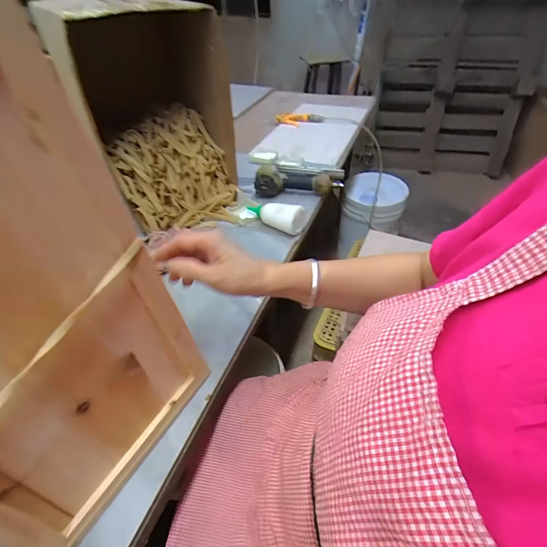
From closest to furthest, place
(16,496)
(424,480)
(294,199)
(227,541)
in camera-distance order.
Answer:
(424,480)
(16,496)
(227,541)
(294,199)

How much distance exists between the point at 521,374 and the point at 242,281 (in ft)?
0.89

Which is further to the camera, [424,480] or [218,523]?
[218,523]

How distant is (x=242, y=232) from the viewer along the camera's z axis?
735mm

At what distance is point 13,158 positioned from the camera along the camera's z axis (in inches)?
8.14

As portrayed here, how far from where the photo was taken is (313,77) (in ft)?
7.22

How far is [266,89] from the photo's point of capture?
1601 millimetres

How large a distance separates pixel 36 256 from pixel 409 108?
2526mm

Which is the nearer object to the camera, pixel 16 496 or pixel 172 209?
pixel 16 496

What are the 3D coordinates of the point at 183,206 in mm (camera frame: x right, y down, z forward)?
(-215, -158, 764)

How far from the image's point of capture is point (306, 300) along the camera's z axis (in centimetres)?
40.8

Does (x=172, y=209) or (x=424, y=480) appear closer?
(x=424, y=480)

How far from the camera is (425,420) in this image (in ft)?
0.51

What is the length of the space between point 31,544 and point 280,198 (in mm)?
757

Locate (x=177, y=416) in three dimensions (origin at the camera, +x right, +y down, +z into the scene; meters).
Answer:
(-0.132, 0.198, 0.421)

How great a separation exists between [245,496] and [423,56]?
245.5 cm

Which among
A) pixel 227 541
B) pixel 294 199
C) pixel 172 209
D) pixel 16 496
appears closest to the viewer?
pixel 16 496

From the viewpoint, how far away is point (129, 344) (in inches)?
12.94

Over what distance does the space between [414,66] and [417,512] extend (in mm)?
2493

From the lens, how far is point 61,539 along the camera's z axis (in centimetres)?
30.5

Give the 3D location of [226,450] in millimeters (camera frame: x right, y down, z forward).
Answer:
(-74, 275, 470)

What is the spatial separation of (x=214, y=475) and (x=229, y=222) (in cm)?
52.4

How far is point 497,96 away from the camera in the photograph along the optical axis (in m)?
2.12
